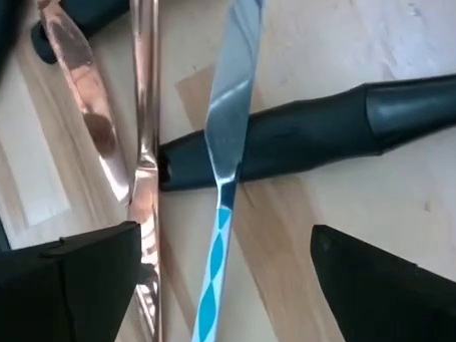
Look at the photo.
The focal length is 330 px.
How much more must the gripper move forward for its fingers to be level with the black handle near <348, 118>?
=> The forward distance from the fingertips along the approach axis to the black handle near <348, 118> is 31 mm.
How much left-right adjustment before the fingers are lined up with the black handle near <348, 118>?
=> Lining my fingers up with the black handle near <348, 118> takes a sideways move of 47 mm right.
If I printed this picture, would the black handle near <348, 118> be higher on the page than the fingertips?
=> Yes.
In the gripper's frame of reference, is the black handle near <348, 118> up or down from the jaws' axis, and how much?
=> To bring the jaws onto the black handle near <348, 118> vertically in the wrist view, the gripper should travel 34 mm up.
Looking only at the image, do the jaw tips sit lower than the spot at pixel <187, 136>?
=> Yes.
